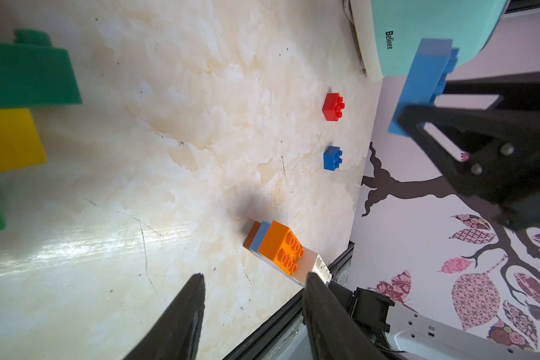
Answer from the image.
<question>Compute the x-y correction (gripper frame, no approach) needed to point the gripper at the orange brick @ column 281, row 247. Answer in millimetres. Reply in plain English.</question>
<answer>Go 26 mm right and 48 mm down.</answer>
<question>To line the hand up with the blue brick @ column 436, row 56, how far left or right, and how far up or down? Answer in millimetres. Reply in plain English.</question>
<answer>Go 125 mm right and 92 mm up.</answer>
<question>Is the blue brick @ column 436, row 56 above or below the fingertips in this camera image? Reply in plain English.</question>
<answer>In the camera image, the blue brick @ column 436, row 56 is above the fingertips.</answer>
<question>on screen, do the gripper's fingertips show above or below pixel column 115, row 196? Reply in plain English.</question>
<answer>In the photo, the gripper's fingertips are below pixel column 115, row 196.</answer>
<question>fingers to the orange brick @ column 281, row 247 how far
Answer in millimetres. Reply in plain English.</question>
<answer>approx 88 mm</answer>
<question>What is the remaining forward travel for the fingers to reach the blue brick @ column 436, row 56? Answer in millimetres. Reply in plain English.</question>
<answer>Roughly 94 mm ahead of the tips.</answer>
